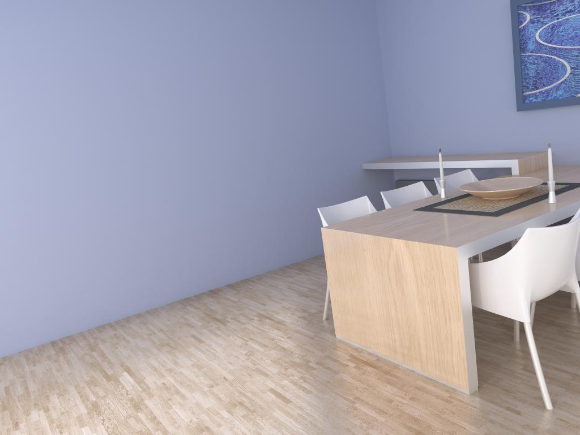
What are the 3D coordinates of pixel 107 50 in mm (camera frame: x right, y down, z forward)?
(-1428, -1309, 3927)

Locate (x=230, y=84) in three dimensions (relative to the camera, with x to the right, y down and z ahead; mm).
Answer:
(-534, -1202, 4528)

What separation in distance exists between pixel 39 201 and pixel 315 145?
8.47 ft

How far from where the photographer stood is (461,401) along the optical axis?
2.31 m

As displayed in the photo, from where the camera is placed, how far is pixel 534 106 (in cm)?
412

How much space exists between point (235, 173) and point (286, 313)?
59.5 inches

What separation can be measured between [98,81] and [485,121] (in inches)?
132

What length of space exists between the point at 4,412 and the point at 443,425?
239 cm

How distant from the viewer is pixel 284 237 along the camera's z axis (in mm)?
4961

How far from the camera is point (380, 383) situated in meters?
2.57

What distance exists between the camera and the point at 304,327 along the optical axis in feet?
11.2

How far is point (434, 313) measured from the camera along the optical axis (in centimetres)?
243

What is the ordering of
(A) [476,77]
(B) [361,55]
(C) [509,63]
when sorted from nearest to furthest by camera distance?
(C) [509,63]
(A) [476,77]
(B) [361,55]

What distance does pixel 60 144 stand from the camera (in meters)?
3.79

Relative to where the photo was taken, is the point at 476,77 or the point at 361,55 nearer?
the point at 476,77

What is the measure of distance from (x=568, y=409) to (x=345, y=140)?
11.8 feet

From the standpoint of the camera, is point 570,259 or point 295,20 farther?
point 295,20

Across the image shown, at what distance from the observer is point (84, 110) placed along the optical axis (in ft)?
12.7

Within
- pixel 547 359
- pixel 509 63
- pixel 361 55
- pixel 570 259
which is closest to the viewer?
pixel 570 259

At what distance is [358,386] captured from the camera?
2.57 meters

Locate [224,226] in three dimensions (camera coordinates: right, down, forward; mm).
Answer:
(-603, 85, 4593)

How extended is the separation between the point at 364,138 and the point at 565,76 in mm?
2060

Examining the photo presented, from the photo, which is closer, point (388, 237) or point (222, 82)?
point (388, 237)
